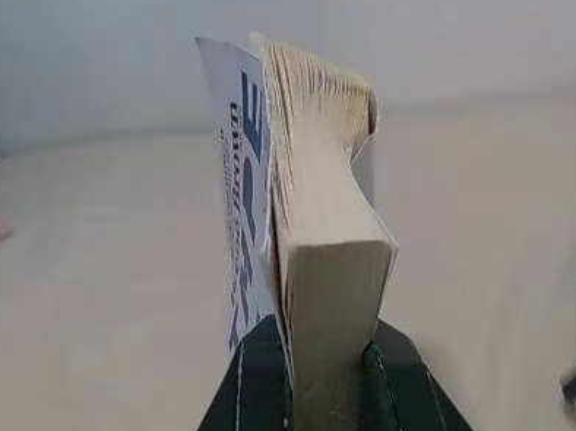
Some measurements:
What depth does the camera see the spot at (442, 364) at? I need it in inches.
~18 in.
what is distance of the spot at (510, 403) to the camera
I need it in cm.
~41 cm.
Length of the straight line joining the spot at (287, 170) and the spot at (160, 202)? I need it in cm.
~79 cm.
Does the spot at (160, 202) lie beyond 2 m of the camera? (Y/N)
N.
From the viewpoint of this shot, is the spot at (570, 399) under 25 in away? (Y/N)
Y.
